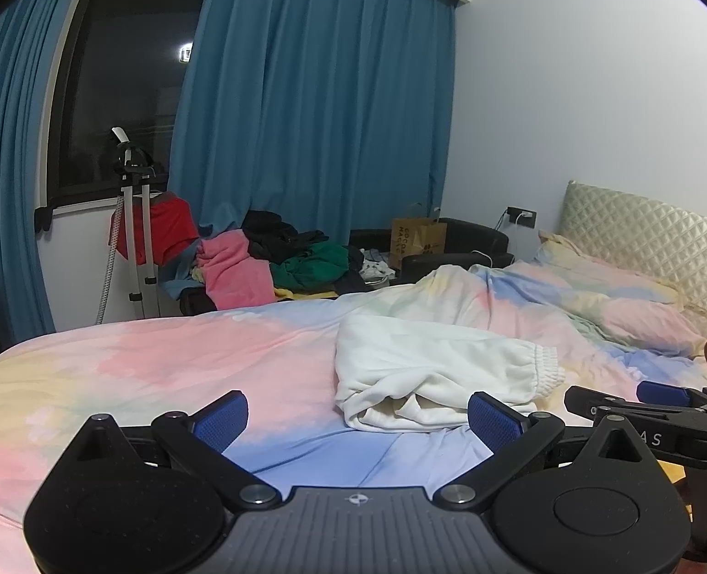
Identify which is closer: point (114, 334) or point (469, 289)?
point (114, 334)

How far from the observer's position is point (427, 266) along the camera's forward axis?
146.4 cm

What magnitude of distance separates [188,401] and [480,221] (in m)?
1.98

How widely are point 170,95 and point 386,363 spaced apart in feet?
6.13

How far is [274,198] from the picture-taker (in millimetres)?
1857

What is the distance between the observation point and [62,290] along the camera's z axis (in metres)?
1.42

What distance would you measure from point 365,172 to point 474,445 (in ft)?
6.19

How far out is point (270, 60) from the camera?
1.52 metres

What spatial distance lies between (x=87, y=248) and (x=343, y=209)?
1518 millimetres

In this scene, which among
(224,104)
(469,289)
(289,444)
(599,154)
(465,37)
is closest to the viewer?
(289,444)

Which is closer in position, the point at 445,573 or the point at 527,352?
the point at 445,573

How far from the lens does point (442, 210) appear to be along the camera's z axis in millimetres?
2319

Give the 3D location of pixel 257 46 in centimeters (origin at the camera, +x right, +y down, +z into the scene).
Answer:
(-50.2, -128.6, 144.9)

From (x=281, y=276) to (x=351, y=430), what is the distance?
42.91 inches

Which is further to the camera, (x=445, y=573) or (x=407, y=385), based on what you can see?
(x=407, y=385)

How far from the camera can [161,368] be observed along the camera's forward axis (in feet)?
1.76

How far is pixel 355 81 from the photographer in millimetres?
1767

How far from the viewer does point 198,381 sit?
0.52m

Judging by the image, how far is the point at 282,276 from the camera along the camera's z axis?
57.71 inches

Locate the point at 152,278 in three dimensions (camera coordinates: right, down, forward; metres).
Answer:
(-0.882, -0.051, 1.326)

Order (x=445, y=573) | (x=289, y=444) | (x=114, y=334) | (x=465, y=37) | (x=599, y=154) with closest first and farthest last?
1. (x=445, y=573)
2. (x=289, y=444)
3. (x=114, y=334)
4. (x=599, y=154)
5. (x=465, y=37)

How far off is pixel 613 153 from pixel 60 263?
113.20 inches

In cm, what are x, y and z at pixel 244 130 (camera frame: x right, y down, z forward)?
(-57.2, -83.3, 162.3)
